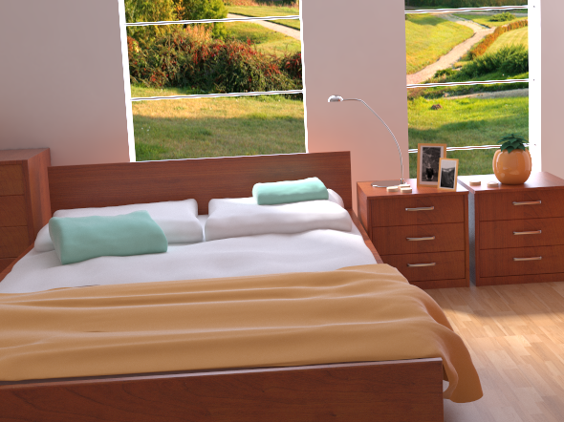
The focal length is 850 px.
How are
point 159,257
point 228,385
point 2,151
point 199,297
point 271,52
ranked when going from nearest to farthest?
point 228,385
point 199,297
point 159,257
point 2,151
point 271,52

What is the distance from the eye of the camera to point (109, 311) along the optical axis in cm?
252

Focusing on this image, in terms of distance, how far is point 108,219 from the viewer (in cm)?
337

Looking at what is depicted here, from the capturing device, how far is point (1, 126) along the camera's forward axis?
4.19m

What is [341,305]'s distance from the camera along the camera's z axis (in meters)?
2.46

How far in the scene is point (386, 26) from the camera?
13.6ft

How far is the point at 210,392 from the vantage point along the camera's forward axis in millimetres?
2139

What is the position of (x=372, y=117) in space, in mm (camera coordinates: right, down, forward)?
(455, -469, 4239)

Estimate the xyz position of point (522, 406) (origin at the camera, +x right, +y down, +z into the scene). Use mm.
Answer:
(712, 577, 2543)

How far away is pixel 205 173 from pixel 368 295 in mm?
1667

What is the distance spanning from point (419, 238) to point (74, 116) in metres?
1.81

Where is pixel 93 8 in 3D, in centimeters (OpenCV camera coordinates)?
(-92, -99, 409)

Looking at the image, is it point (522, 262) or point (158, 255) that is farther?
point (522, 262)

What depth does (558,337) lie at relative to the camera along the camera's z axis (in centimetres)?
307

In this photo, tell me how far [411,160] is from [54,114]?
299 centimetres

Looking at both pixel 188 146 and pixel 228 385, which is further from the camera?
pixel 188 146

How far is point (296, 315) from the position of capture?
96.0 inches

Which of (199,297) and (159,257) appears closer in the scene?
(199,297)

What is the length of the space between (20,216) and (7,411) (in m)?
1.88

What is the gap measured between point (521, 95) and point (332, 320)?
4130mm

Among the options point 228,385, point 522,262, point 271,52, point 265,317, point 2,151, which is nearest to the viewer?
point 228,385

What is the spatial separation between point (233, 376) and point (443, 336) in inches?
23.2

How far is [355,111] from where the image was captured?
13.9 ft
